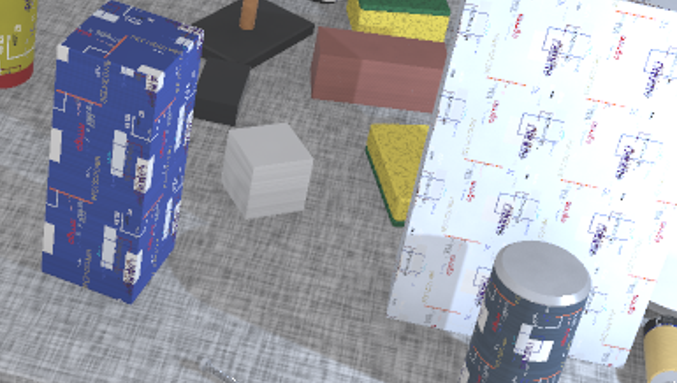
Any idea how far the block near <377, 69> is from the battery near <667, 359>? 393 millimetres
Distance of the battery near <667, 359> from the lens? 1045 millimetres
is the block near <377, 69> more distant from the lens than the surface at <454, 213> yes
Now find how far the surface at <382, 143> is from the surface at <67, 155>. 320 millimetres
